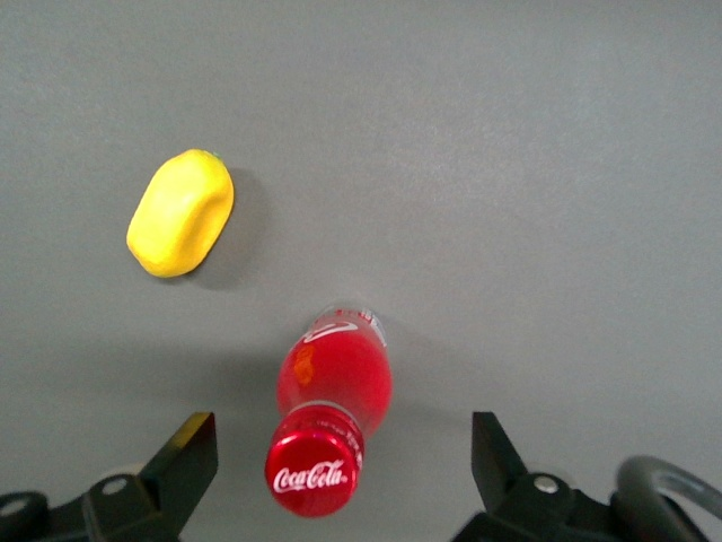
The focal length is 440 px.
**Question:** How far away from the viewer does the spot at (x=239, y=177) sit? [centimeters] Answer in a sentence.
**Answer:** In camera coordinates, the spot at (x=239, y=177) has a depth of 29 cm.

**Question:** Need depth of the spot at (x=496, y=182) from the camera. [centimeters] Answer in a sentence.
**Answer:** The z-distance from the camera to the spot at (x=496, y=182) is 29 cm.

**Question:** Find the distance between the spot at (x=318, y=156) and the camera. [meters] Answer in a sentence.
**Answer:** Along the camera's viewing axis, the spot at (x=318, y=156) is 0.29 m out.

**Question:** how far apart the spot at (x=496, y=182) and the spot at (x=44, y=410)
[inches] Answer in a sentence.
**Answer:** From the spot at (x=496, y=182) to the spot at (x=44, y=410) it is 13 in.

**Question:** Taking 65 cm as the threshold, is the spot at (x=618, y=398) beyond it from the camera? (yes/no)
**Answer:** no

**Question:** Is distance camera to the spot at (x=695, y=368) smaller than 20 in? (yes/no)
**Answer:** yes

